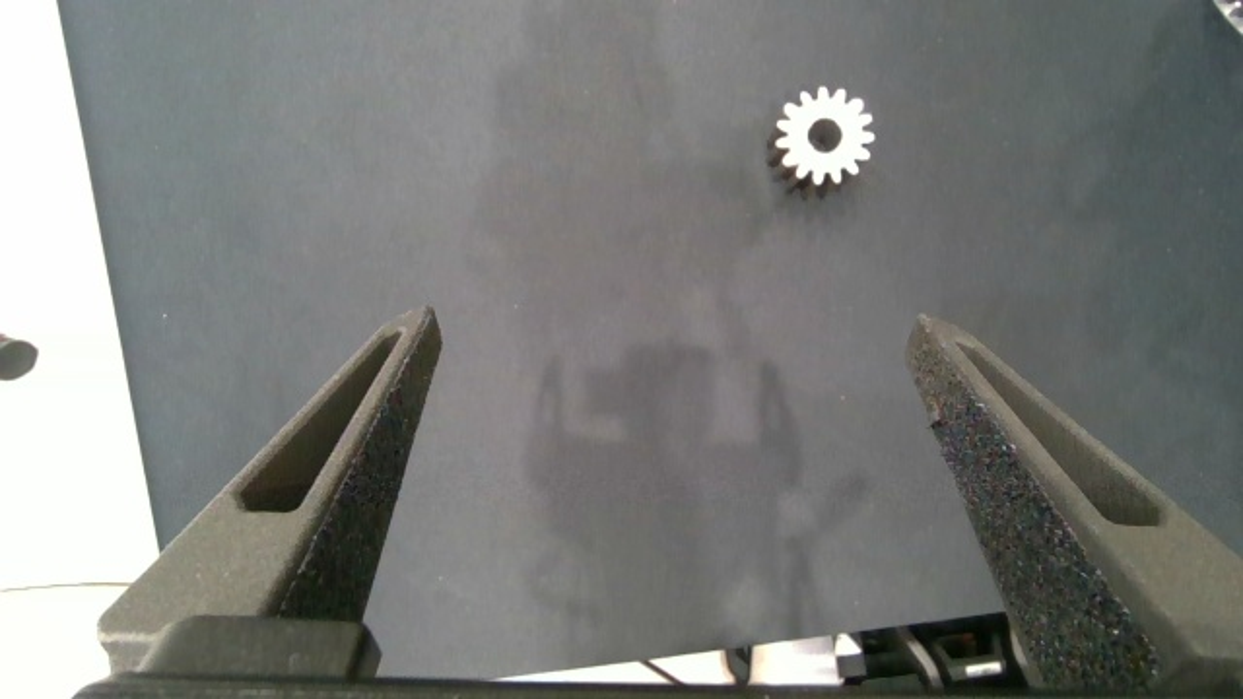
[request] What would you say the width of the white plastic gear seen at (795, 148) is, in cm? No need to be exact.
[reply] 4cm.
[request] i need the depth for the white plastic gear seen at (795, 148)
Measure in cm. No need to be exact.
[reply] 27cm.
